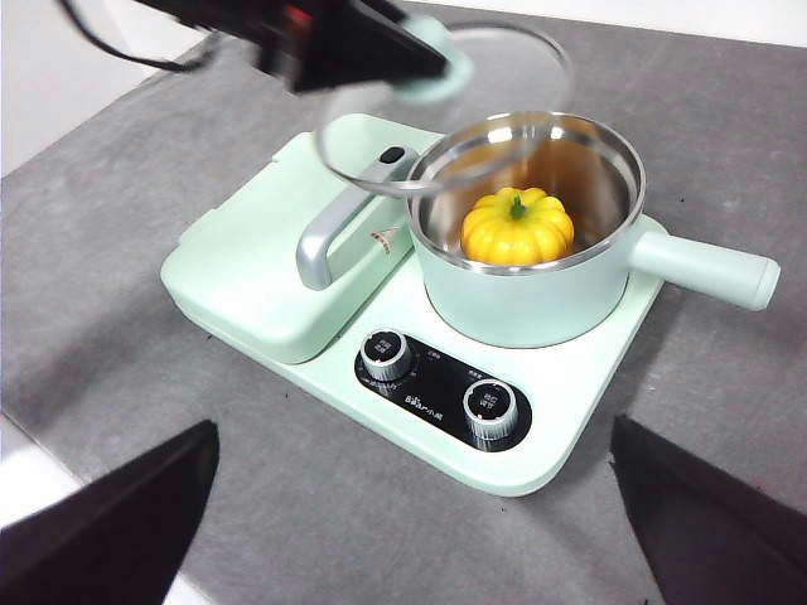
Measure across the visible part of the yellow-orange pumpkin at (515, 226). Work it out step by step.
Real size ~ 7.9 cm
Endpoints: (462, 226), (573, 226)
Size in pixels = 573 - 462 = 111 px
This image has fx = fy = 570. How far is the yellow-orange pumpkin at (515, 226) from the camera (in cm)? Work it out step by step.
Depth = focal length * real size / size in pixels = 570 * 7.9 / 111 = 40.6 cm
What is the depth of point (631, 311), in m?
0.400
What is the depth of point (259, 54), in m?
0.318
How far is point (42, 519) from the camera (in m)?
0.082
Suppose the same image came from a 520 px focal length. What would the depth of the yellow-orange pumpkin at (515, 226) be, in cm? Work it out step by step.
Depth = focal length * real size / size in pixels = 520 * 7.9 / 111 = 37.0 cm
